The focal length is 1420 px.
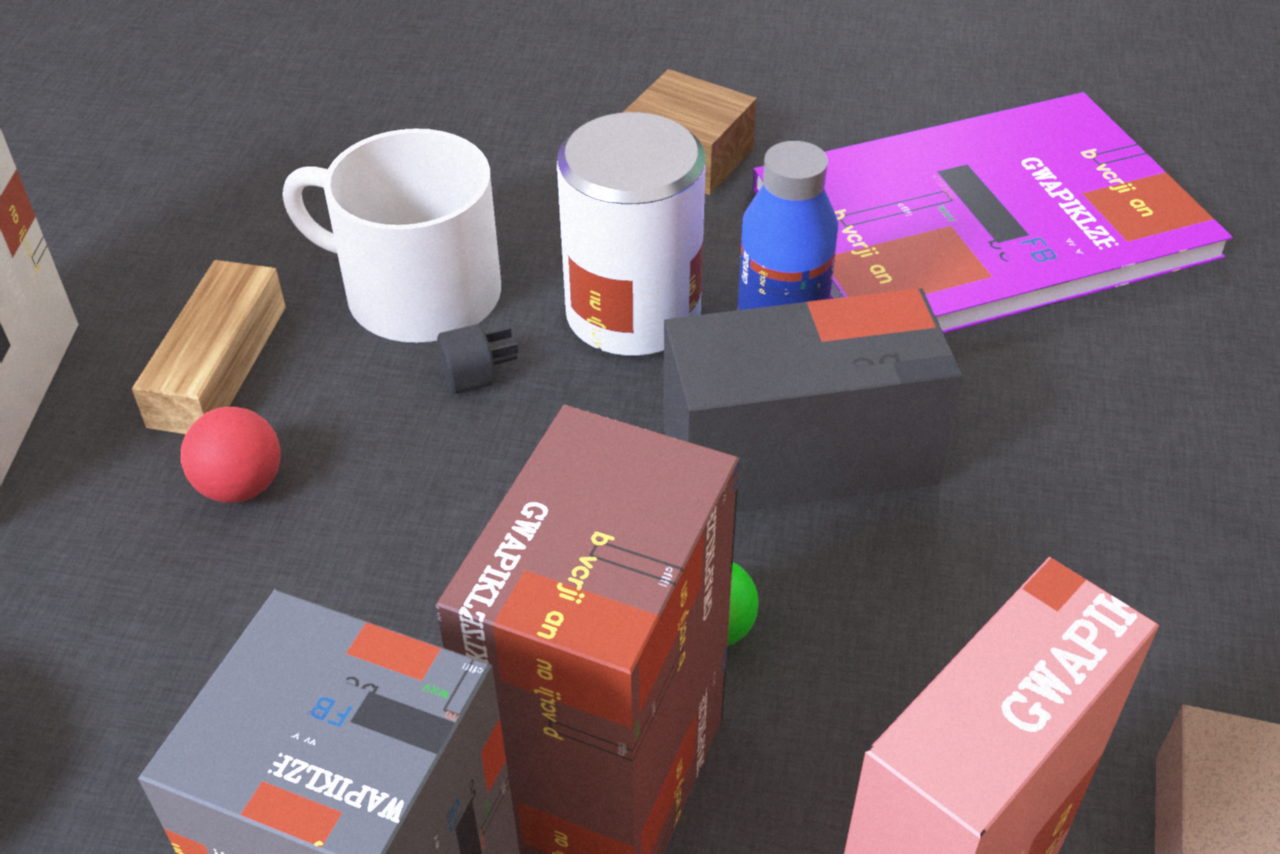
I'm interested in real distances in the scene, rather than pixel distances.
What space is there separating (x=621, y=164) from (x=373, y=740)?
390 millimetres

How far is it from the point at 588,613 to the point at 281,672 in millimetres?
97

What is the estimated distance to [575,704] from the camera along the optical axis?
454 mm

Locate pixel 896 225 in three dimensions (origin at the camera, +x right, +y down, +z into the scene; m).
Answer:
(0.147, -0.115, 0.816)

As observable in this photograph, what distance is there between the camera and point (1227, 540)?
2.216ft

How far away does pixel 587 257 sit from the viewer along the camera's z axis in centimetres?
71.9

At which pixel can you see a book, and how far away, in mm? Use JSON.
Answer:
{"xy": [1009, 213], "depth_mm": 822}

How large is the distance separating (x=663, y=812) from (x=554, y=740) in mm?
86

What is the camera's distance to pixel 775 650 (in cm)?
63.4

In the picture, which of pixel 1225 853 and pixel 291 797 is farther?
pixel 1225 853

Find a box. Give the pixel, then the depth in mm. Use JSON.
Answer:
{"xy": [603, 630], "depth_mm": 438}

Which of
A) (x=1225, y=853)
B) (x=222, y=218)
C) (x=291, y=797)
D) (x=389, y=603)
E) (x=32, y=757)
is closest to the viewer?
(x=291, y=797)

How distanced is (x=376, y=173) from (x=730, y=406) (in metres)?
0.272

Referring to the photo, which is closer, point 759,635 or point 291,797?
point 291,797

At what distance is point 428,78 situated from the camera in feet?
3.116

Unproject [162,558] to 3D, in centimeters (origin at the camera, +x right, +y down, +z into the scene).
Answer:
(-22.6, 6.2, 67.2)

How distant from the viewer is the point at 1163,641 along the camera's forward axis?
63.6 centimetres

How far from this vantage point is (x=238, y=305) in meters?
0.748

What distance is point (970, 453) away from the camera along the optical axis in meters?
0.715
